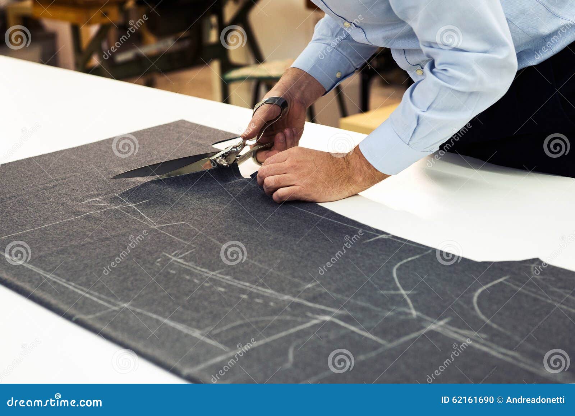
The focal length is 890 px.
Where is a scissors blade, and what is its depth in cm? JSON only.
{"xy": [164, 166], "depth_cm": 120.8}
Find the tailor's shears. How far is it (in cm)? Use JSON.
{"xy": [211, 157], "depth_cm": 122.0}
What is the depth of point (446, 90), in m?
1.073
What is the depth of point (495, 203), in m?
1.142
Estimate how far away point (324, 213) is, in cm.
111.9
